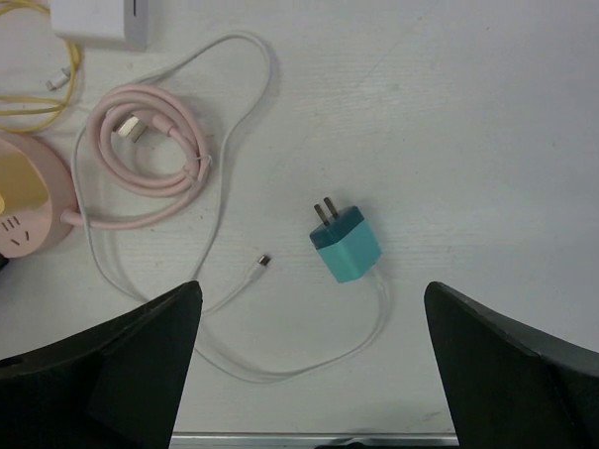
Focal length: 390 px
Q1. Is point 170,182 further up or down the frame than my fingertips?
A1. Up

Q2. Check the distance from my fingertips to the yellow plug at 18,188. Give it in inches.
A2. Approximately 10.2 inches

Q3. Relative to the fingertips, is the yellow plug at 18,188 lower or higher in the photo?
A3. Higher

